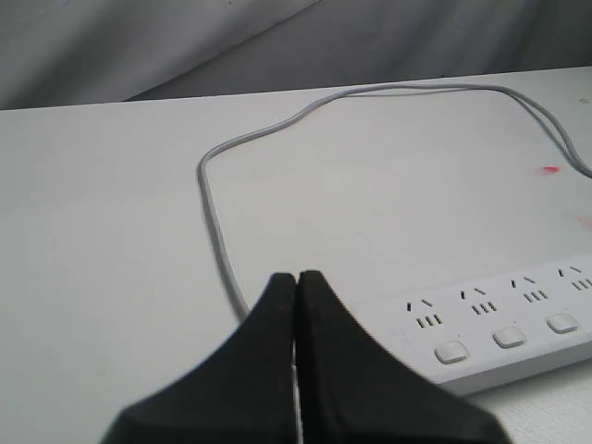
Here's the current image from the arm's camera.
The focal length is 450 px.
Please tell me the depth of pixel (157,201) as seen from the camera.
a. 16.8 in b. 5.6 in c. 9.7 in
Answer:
a
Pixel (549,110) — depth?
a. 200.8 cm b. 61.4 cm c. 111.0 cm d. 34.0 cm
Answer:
b
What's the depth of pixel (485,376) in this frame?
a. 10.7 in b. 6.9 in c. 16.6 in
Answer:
a
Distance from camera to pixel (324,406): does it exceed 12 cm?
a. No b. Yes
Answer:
a
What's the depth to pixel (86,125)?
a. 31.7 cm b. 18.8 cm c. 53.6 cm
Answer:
c
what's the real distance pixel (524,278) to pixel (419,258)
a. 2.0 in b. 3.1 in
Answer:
b
